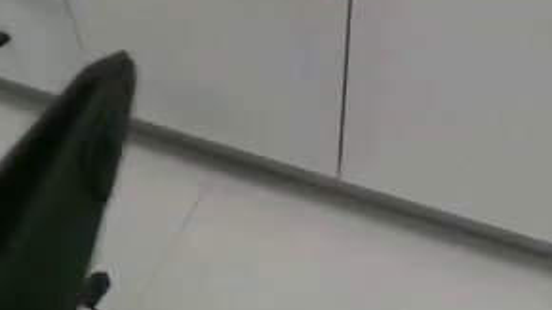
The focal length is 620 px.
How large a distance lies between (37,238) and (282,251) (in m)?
0.846

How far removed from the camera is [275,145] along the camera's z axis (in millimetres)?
877

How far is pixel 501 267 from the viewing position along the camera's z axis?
34.54 inches

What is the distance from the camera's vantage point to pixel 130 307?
0.897 metres

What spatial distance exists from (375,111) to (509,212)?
0.718 feet

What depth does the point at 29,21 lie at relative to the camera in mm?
884

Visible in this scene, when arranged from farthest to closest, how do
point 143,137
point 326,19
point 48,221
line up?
point 143,137, point 326,19, point 48,221

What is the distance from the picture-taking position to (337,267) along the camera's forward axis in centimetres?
90.2

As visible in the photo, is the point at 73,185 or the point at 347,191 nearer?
the point at 73,185

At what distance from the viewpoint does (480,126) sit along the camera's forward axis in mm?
688

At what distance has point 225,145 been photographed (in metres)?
1.013

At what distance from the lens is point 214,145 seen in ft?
3.349

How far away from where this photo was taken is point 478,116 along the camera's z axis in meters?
0.678

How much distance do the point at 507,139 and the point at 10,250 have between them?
671 mm

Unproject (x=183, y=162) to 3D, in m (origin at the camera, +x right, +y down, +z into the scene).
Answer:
(-0.149, 0.010, 1.026)

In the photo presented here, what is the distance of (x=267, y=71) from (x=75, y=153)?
67.5 cm

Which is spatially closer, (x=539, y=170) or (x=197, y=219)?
(x=539, y=170)

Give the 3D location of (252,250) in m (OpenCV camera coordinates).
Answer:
(-0.034, 0.136, 0.928)

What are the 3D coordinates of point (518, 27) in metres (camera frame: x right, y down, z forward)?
(0.230, -0.121, 0.569)

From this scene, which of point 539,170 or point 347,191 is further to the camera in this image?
point 347,191

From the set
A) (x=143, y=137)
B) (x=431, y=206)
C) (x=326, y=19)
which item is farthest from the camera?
(x=143, y=137)

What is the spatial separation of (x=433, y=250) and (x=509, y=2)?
0.445 meters

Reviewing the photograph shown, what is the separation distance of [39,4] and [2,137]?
1.029 ft
